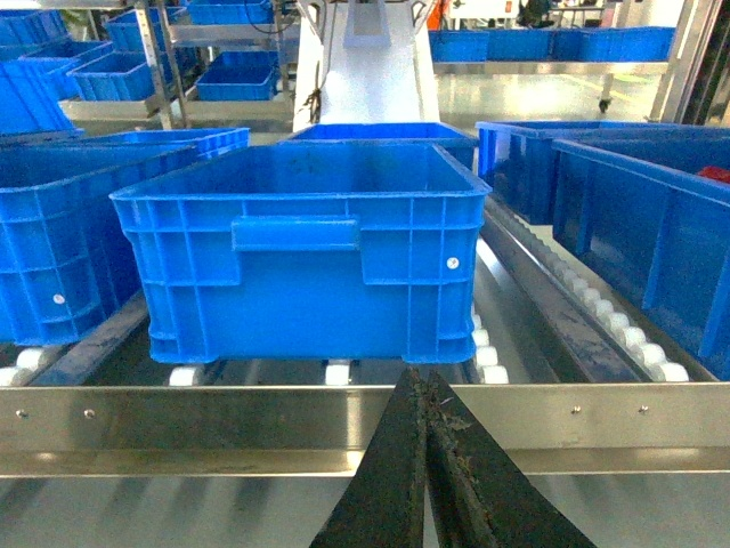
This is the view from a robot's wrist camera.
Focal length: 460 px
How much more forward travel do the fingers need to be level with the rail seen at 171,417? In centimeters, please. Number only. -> 19.5
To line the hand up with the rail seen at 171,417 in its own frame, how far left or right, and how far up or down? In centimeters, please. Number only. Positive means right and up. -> (-18.0, -21.4)
